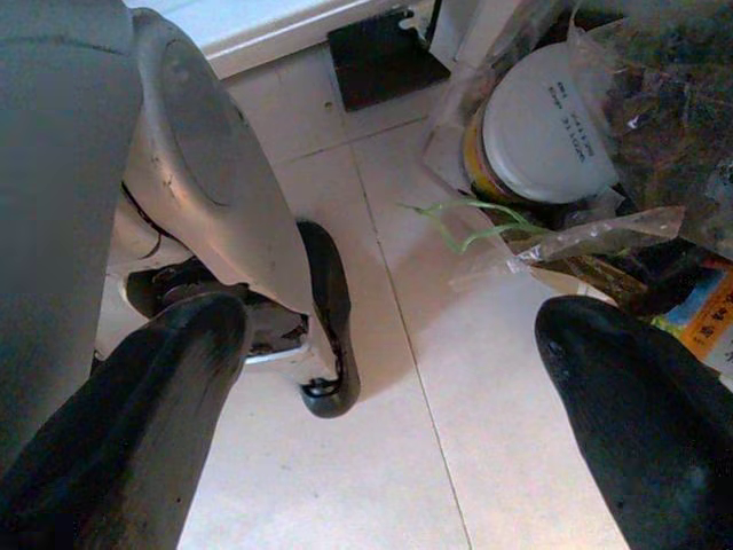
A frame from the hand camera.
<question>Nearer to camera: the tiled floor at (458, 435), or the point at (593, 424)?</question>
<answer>point at (593, 424)</answer>
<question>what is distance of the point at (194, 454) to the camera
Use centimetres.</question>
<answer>8</answer>
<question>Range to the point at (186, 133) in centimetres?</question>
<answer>17</answer>
